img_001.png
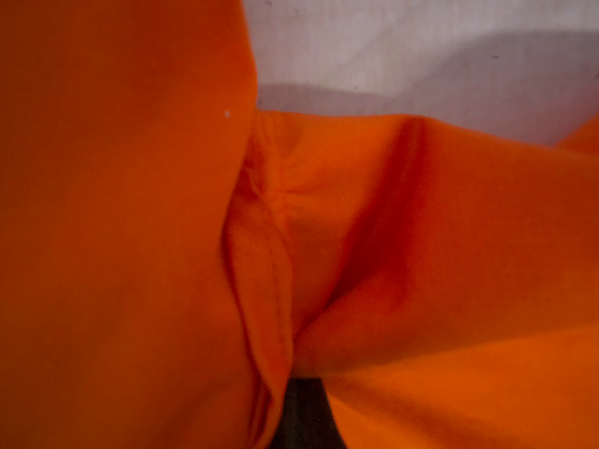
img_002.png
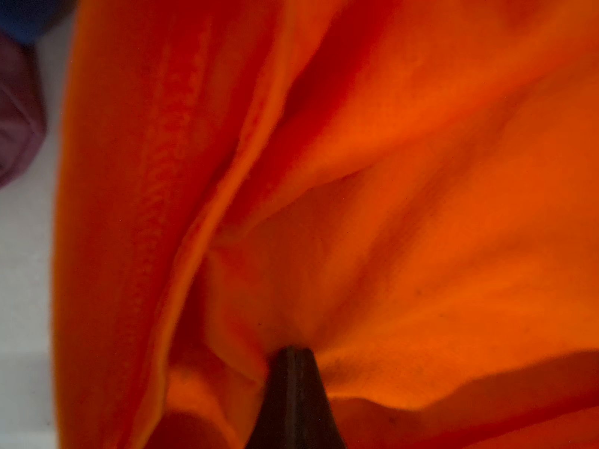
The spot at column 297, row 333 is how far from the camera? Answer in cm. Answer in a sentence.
Along the camera's viewing axis, the spot at column 297, row 333 is 9.2 centimeters out.

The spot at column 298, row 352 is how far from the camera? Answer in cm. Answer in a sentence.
The camera depth at the spot at column 298, row 352 is 9.0 centimeters.

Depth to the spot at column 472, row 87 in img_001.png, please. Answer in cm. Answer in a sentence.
In camera coordinates, the spot at column 472, row 87 in img_001.png has a depth of 7.3 centimeters.

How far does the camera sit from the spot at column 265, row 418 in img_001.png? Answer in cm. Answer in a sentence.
The camera depth at the spot at column 265, row 418 in img_001.png is 7.0 centimeters.

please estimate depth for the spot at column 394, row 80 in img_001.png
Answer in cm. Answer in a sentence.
The distance between the camera and the spot at column 394, row 80 in img_001.png comes out to 7.4 centimeters.

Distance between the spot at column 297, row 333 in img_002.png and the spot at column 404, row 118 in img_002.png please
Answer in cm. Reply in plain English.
Straight-line distance, the spot at column 297, row 333 in img_002.png to the spot at column 404, row 118 in img_002.png: 7.4 centimeters.

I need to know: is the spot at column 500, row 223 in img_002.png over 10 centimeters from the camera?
No

